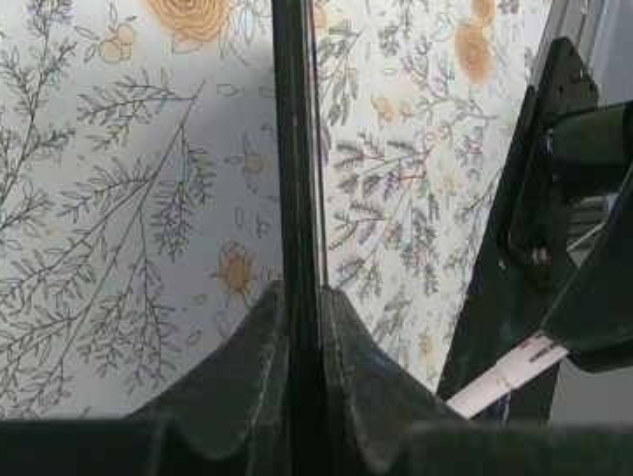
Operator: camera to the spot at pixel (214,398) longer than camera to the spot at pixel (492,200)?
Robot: No
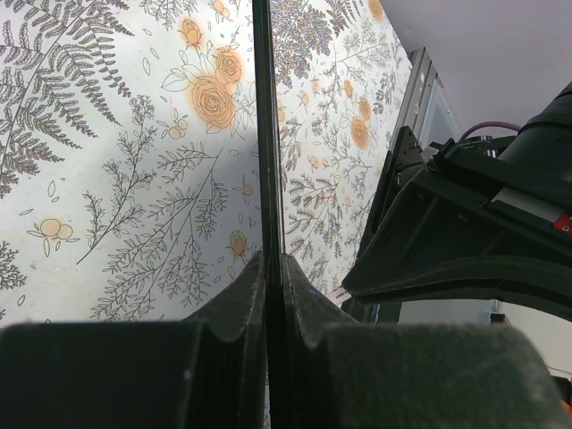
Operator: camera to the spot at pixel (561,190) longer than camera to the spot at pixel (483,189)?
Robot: No
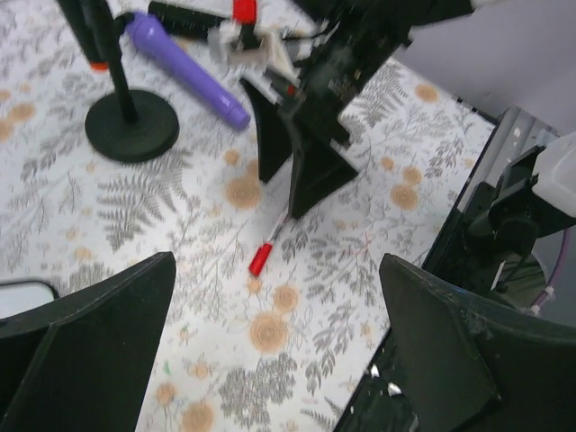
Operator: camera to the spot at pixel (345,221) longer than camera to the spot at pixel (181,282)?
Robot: Yes
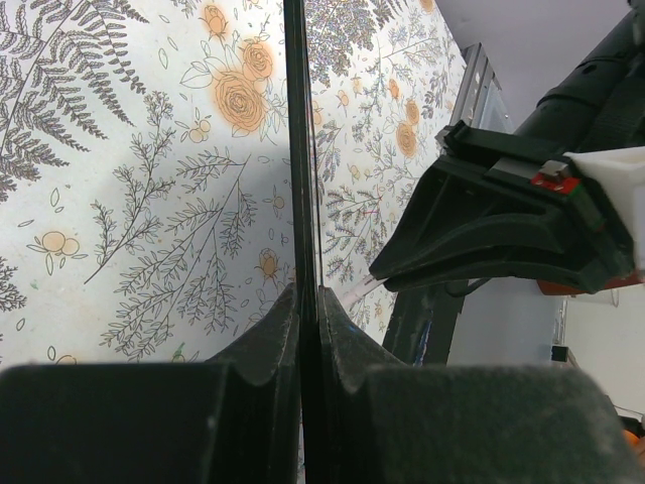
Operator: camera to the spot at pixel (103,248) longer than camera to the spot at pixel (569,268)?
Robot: Yes
